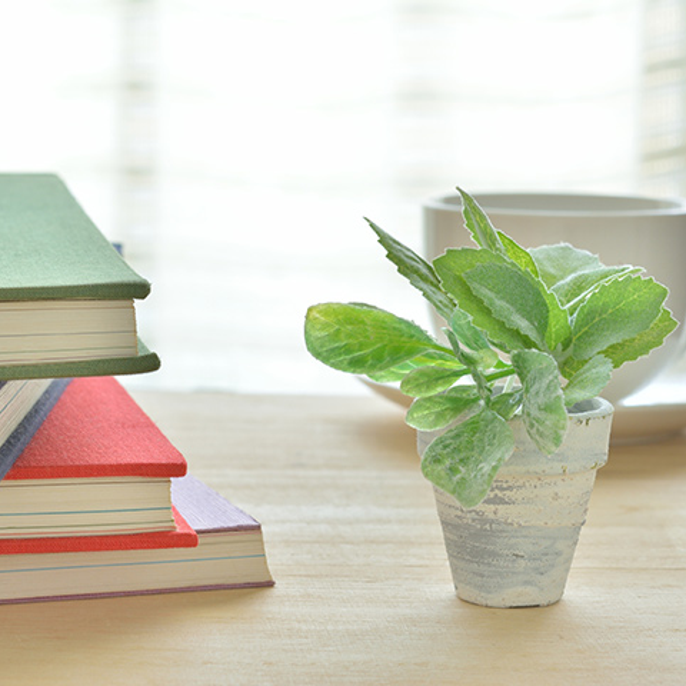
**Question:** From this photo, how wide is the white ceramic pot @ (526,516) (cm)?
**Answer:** 6.4 centimeters

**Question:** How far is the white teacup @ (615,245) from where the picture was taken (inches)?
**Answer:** 22.8 inches

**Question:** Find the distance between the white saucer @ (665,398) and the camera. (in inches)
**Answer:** 25.1 inches

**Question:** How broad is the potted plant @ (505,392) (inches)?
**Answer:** 4.2 inches

